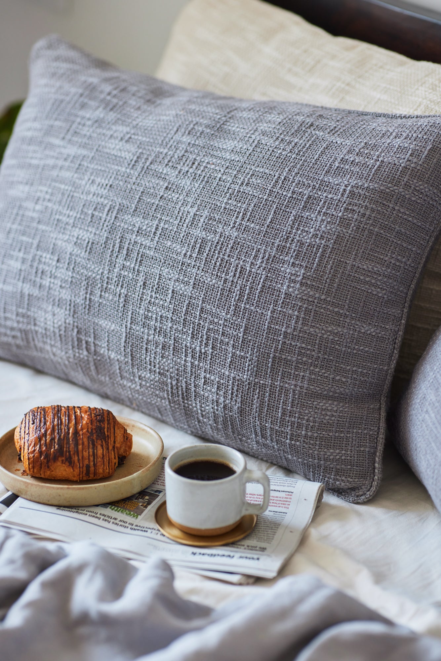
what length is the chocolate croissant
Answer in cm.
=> 12.8 centimeters
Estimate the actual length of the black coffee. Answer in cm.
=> 6.3 centimeters
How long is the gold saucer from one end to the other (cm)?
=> 9.4 centimeters
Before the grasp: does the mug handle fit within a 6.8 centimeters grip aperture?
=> yes
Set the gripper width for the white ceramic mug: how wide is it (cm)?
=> 10.4 centimeters
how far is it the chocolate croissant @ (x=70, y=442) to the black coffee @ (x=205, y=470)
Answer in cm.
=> 15.4 centimeters
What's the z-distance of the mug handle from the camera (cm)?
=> 92.6 centimeters
